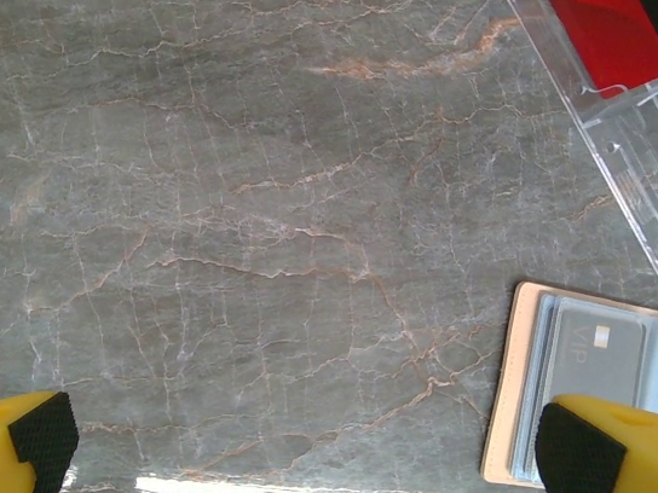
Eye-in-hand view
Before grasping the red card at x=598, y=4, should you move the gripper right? yes
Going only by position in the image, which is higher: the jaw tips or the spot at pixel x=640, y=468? the jaw tips
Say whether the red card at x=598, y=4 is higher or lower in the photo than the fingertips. higher
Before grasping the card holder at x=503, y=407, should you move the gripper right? yes
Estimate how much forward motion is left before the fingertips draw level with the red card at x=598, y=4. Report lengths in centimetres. around 19.3 cm
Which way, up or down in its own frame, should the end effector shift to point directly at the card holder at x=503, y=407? down
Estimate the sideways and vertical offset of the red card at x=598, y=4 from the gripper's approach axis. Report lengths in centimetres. right 14.3 cm, then up 7.6 cm
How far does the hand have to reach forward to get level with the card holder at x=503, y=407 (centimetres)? around 11.4 cm
